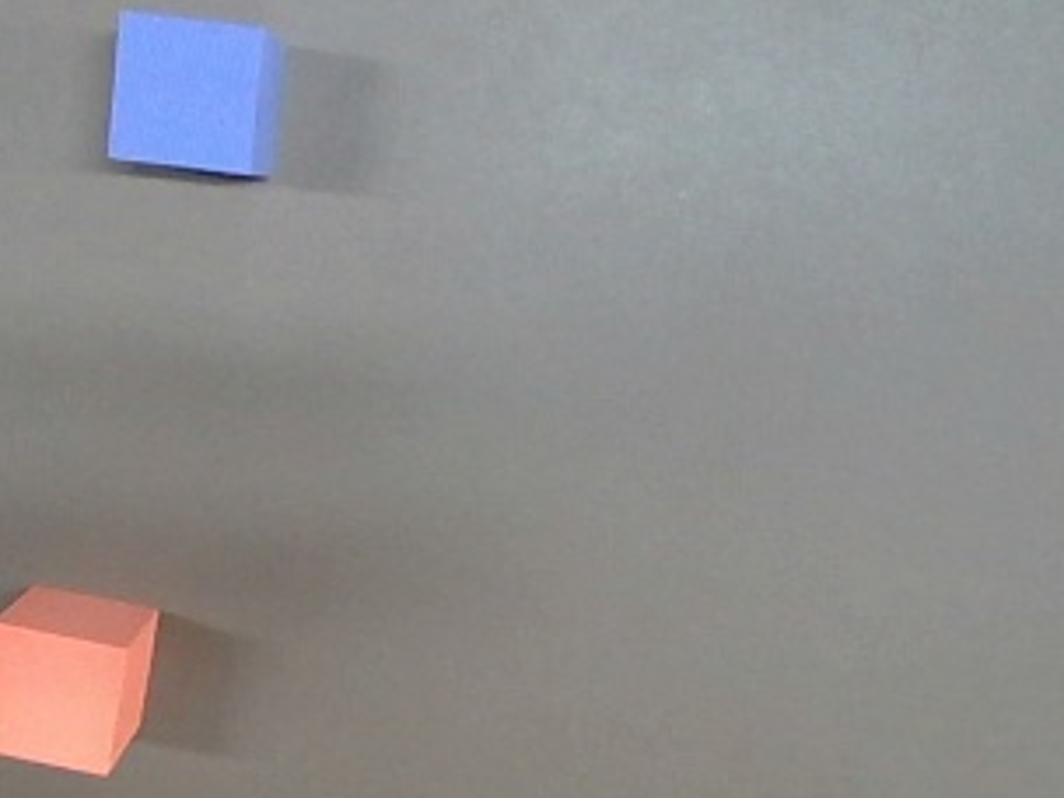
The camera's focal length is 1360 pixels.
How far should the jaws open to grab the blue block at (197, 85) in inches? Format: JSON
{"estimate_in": 2.7}

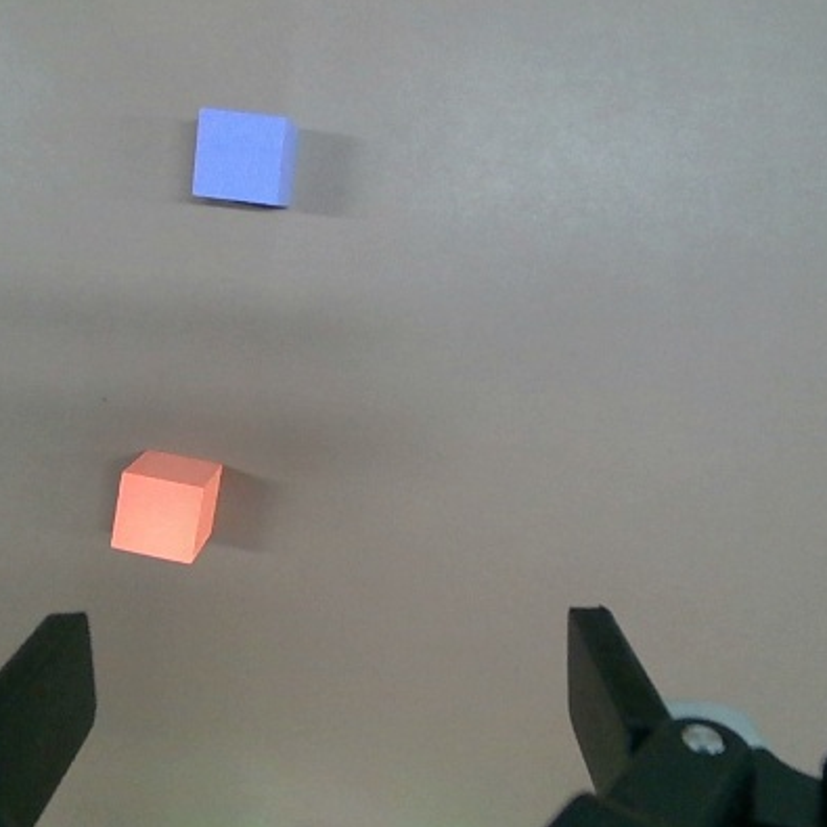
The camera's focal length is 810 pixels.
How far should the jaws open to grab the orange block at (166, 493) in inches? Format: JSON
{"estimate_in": 2.8}

